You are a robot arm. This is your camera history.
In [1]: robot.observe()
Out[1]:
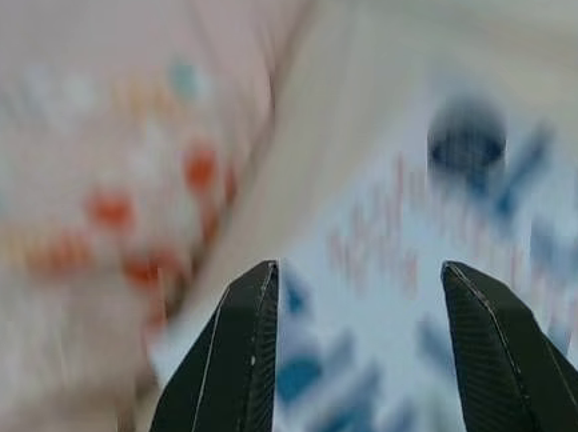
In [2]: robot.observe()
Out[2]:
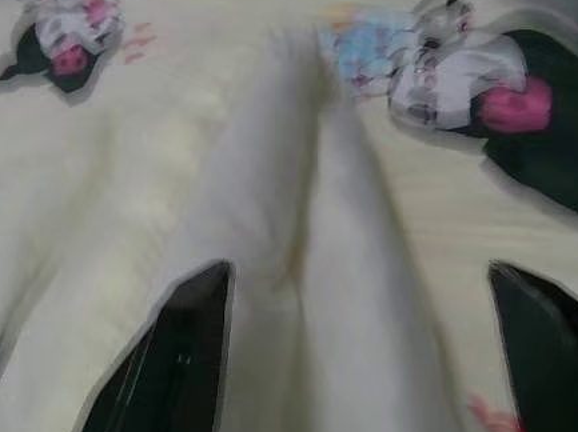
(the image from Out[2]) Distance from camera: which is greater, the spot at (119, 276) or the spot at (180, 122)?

spot at (180, 122)

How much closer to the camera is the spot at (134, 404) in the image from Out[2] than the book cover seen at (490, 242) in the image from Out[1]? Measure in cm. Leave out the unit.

15.4

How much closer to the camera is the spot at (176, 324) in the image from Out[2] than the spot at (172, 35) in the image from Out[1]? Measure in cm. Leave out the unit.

37.3

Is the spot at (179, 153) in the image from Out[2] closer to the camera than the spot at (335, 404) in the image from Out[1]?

yes

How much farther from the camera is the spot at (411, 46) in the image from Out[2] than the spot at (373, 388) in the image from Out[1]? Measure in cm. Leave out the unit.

13.2

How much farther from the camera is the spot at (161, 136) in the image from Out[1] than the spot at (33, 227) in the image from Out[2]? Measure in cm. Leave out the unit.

10.2

